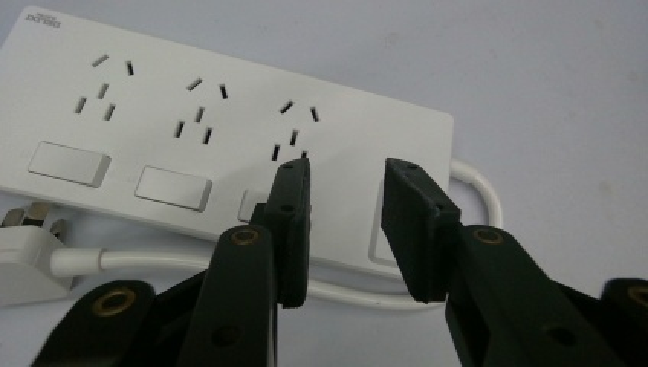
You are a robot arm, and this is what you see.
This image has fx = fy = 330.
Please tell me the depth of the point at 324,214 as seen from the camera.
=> Approximately 14.5cm.
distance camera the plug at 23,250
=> Approximately 11.9cm.
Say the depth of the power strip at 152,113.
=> Approximately 14.8cm.
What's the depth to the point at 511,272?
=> Approximately 6.4cm.
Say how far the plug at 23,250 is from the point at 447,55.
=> Approximately 23.0cm.
